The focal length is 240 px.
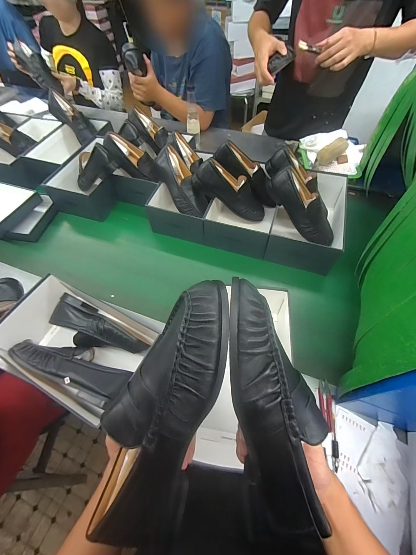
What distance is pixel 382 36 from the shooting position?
0.743m

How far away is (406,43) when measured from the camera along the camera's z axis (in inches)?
30.11

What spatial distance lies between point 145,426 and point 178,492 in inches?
3.55

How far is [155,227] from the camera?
78.7 cm

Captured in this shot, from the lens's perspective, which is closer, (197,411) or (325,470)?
(197,411)

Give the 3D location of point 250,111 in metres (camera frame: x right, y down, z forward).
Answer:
(0.416, -1.624, 2.338)

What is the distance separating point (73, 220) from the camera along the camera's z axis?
0.909m

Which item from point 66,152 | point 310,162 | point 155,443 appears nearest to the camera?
point 155,443

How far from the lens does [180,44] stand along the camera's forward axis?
1.044 metres

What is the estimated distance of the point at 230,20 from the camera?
73.75 inches

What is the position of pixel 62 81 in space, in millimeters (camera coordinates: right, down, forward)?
(-695, -940, 1143)

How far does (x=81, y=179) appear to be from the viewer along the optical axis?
2.824 feet

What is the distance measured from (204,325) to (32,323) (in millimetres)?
565

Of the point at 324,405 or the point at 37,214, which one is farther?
the point at 37,214

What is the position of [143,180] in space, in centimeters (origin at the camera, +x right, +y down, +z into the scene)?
(-23.2, -34.7, 85.5)

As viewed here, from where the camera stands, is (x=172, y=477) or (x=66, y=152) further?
(x=66, y=152)

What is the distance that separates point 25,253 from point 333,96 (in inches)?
50.73

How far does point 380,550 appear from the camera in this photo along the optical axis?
0.269 metres

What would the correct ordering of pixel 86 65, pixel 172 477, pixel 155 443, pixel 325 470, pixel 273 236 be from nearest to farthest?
pixel 155 443, pixel 172 477, pixel 325 470, pixel 273 236, pixel 86 65

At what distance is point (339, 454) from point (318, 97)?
3.798 feet

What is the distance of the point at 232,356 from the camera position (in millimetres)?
214

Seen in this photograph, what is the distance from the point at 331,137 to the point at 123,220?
0.853 m

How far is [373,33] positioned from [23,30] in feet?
5.813
